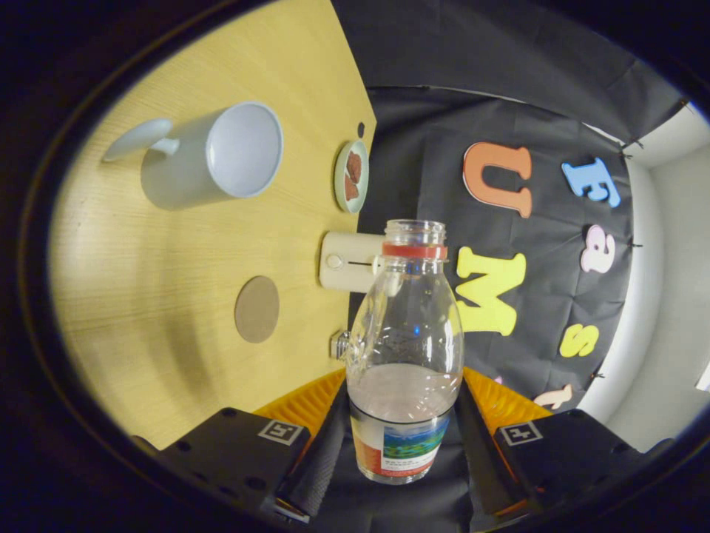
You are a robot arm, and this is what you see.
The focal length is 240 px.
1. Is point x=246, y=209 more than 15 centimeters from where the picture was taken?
yes
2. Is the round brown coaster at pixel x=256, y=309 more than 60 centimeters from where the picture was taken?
no
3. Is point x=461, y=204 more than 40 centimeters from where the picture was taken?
yes
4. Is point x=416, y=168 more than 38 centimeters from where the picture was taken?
yes
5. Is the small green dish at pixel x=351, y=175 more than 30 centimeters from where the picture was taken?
yes
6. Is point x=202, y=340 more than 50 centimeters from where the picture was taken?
no
